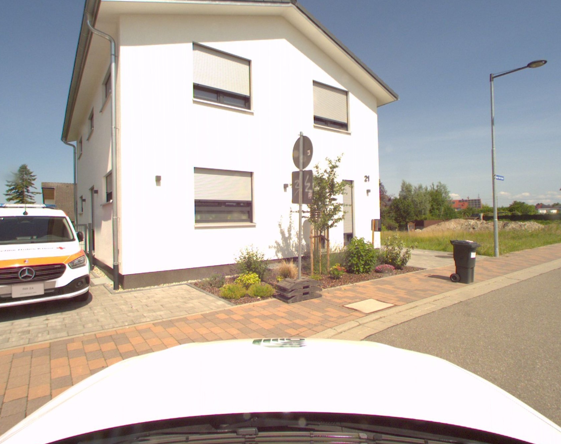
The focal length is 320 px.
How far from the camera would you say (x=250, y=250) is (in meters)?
7.91

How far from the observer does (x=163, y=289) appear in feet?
22.4

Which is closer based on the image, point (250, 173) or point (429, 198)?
point (250, 173)

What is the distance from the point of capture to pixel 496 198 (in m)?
11.6

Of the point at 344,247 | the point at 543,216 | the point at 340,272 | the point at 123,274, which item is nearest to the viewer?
the point at 123,274

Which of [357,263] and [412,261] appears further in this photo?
[412,261]

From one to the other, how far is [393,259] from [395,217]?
50.9m

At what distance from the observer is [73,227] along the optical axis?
20.6 ft

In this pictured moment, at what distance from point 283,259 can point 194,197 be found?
103 inches

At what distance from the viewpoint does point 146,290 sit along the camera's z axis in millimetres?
6752

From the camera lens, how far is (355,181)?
1117 cm

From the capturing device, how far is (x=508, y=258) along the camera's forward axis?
36.3 feet

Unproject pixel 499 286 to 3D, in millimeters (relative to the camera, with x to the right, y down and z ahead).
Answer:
(4651, 1357, 6980)

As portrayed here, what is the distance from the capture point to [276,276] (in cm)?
664

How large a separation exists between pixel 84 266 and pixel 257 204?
448 cm

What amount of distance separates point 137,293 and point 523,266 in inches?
408

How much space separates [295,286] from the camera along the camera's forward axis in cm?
576

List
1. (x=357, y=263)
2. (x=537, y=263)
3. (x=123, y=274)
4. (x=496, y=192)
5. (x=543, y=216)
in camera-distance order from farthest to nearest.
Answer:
(x=543, y=216)
(x=496, y=192)
(x=537, y=263)
(x=357, y=263)
(x=123, y=274)

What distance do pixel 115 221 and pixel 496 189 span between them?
12.3m

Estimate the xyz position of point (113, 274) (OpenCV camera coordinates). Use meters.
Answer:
(-4.18, 1.29, 7.96)

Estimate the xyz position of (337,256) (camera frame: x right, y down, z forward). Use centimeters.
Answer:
(151, 91, 868)

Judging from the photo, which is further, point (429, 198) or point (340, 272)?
point (429, 198)

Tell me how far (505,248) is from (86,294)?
14.9 m
